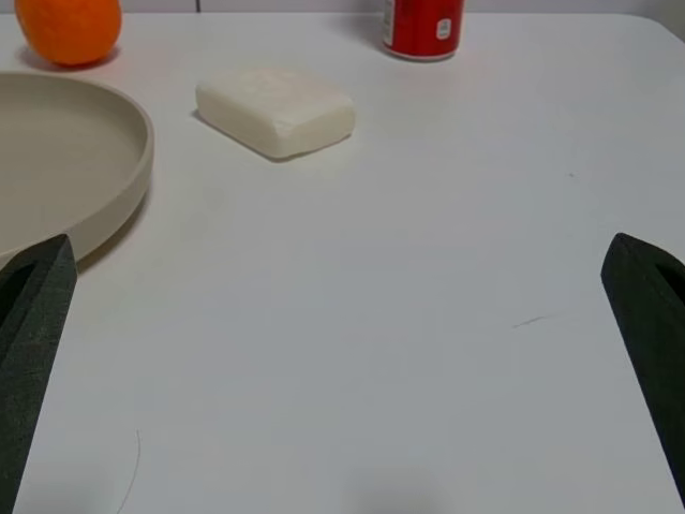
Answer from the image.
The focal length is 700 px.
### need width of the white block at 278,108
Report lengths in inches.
That'd be about 3.8 in.

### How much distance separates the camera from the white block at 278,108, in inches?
It's roughly 15.6 in from the lens.

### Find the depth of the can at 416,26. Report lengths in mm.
Depth: 502 mm.

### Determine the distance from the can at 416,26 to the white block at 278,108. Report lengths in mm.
Looks like 169 mm.

